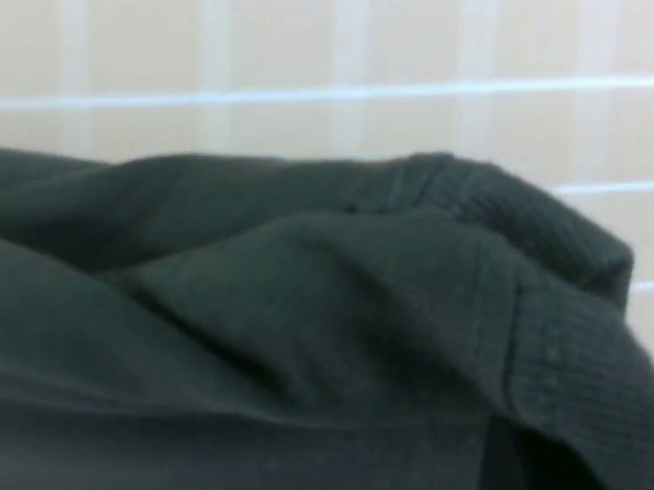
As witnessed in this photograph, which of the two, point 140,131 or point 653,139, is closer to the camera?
point 140,131

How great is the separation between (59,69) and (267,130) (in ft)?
0.24

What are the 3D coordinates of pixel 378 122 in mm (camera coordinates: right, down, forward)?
(18, -44, 299)

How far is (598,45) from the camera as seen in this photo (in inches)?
12.56

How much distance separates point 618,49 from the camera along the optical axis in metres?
0.32

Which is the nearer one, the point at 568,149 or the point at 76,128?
the point at 76,128

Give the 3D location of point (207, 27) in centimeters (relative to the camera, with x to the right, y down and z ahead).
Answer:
(-4.0, -7.3, 27.7)

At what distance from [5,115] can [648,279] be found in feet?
0.82

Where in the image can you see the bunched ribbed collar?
(572, 329)

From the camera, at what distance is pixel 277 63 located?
0.28 m

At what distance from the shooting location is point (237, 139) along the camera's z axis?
0.28 m

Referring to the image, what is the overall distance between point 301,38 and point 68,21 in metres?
0.08

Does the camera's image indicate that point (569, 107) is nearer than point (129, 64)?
No

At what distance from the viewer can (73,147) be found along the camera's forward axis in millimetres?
270

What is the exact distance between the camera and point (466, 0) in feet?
0.99

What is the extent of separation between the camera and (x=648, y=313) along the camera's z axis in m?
0.35

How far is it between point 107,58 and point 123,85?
10 mm

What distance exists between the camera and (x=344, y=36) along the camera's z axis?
0.29m
